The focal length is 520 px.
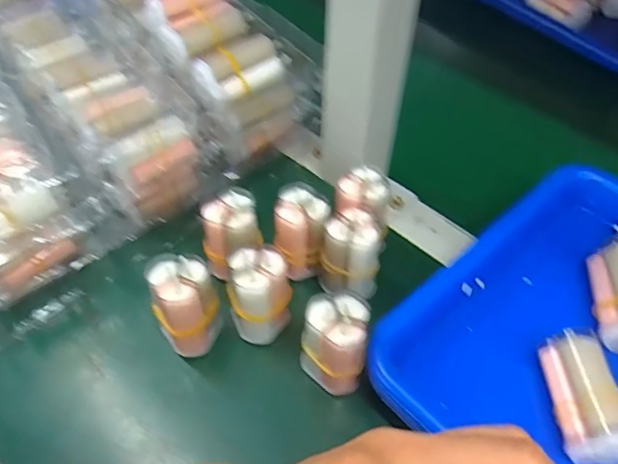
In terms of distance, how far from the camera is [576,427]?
0.912ft

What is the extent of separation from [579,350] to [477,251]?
8.9 cm

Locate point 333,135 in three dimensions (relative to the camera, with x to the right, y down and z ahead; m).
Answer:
(0.018, -0.072, 0.391)

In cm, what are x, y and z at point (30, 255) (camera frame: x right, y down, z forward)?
(-19.1, 1.6, 35.6)

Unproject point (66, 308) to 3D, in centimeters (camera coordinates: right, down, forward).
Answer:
(-16.8, 5.3, 36.0)

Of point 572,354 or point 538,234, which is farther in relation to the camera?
point 538,234

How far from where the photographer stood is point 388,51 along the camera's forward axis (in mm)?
332

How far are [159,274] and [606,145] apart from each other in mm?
616

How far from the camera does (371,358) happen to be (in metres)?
0.30

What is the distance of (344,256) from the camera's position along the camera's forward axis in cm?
33.3

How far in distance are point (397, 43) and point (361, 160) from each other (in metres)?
0.09

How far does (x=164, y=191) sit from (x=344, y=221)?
0.15 metres

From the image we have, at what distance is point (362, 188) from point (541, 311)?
0.15 metres

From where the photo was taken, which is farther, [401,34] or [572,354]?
[401,34]

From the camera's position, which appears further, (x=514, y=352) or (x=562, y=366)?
(x=514, y=352)

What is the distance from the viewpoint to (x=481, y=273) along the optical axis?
355mm

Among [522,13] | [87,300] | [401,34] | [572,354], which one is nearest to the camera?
[572,354]

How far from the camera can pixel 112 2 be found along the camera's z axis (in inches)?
18.89

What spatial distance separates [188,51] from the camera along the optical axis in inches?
15.07

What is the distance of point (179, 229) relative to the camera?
1.289 feet

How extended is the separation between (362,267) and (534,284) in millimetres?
125

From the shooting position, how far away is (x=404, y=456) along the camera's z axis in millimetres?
166

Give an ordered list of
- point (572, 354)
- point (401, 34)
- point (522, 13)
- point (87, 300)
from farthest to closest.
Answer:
point (522, 13), point (87, 300), point (401, 34), point (572, 354)
